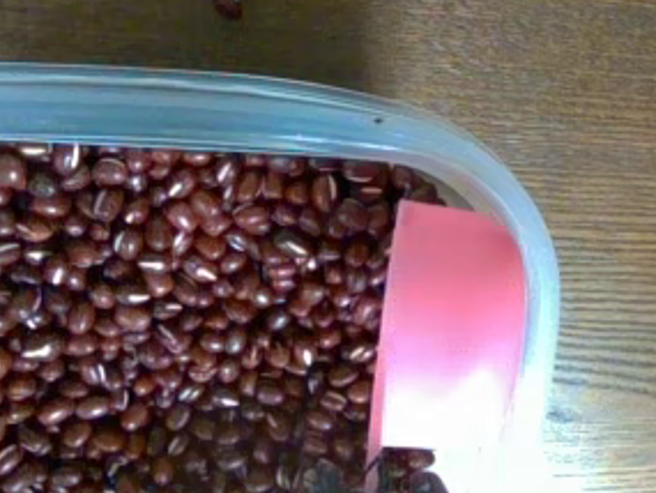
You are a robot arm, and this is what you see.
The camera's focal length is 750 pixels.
Operator: What depth does the camera see point <530, 473> at? Measure in millimeters. Tell me briefly.
Robot: Close to 252 millimeters.
Operator: Does point <120, 229> appear deeper in the image than point <81, 93>? Yes or no?
Robot: yes
Operator: Pick the nearer of point <63, 259> and point <463, 19>. Tell me briefly.
Robot: Point <63, 259> is closer to the camera.
Operator: depth from camera for point <369, 90>
Measure in millimeters. Tell me briefly.
Robot: Around 204 millimeters.
Operator: Could you estimate how far point <109, 404> is from the camera? Measure in millimeters. Tell me briefly.
Robot: 178 millimeters from the camera.
Operator: Point <463, 19> is how far from point <109, 404>? Measure in millimeters. Tell me briefly.
Robot: Around 134 millimeters.
Operator: How far do you reckon point <63, 259> is from point <81, 93>? Measure in millimeters. Tell me briefly.
Robot: Best guess: 44 millimeters.
